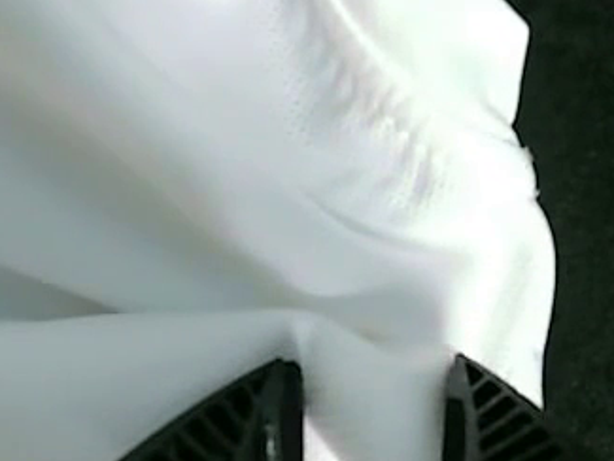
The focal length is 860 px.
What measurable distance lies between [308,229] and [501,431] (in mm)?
47

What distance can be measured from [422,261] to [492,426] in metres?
0.04

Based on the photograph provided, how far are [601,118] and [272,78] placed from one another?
2.29 inches

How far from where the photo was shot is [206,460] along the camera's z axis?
106mm

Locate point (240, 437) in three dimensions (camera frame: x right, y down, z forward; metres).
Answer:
(-0.009, 0.027, 0.113)

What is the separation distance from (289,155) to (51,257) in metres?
0.04

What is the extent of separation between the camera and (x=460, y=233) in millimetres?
138

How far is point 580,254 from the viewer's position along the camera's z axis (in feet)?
0.49

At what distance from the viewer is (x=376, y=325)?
0.14 m

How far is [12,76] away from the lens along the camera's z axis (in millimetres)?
139

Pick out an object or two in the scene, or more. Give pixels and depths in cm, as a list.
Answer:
- white shirt [119,85]: 13.8 cm

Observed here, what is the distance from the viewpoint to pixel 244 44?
5.47 inches

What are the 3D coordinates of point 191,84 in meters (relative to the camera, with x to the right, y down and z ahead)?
(-0.019, -0.024, 0.139)

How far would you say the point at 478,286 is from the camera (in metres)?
0.14

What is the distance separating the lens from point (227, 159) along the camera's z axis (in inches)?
5.44
